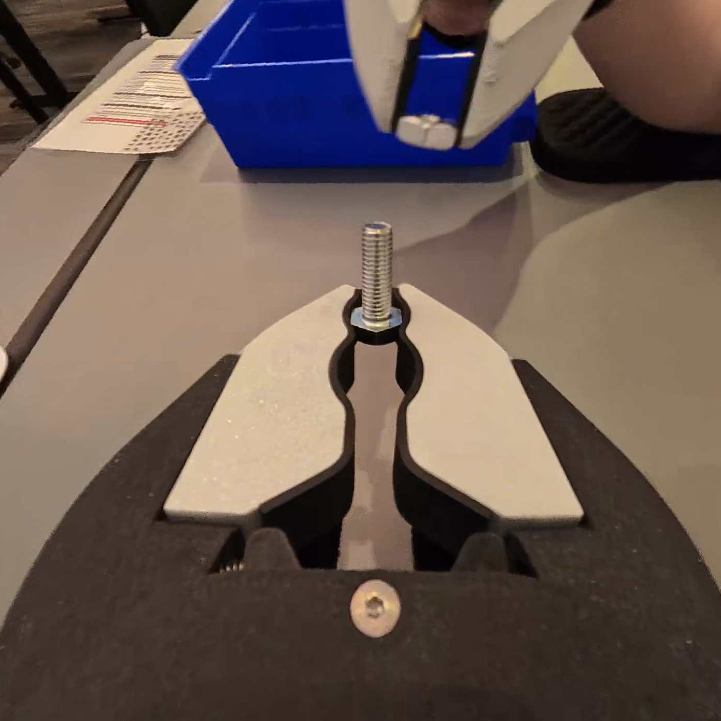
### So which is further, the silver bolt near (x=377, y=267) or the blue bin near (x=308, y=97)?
the blue bin

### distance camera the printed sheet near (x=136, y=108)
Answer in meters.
0.503 m

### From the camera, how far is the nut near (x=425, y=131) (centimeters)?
9.0 cm

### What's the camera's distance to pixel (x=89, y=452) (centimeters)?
28.0 cm

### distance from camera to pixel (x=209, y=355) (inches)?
12.0 in

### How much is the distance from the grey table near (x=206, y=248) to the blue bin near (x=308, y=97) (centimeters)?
15.3 cm

